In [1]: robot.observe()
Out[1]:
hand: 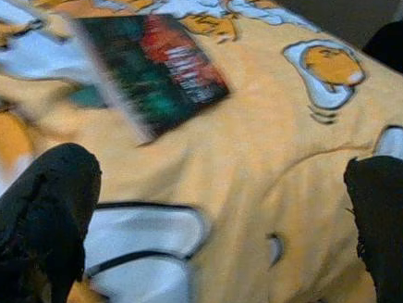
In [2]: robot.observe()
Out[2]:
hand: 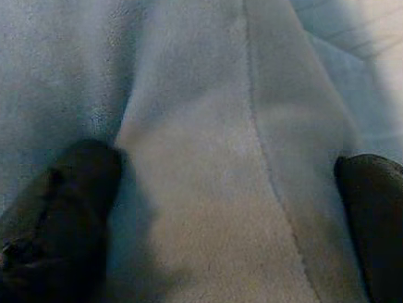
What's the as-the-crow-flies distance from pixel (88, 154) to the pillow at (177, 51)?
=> 3.6 cm
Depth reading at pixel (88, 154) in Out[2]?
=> 9.3 cm
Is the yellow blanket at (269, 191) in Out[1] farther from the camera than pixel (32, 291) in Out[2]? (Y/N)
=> Y
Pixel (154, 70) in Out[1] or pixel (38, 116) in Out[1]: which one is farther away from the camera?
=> pixel (154, 70) in Out[1]
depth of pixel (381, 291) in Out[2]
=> 7.7 cm
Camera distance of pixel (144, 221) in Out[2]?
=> 8.7 cm
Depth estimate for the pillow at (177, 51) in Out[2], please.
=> 10.1 cm
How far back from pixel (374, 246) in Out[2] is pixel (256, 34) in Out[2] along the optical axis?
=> 2.0 cm
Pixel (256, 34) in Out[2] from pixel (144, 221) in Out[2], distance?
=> 5.7 cm
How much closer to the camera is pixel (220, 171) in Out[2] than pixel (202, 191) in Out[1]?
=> 25.1 cm
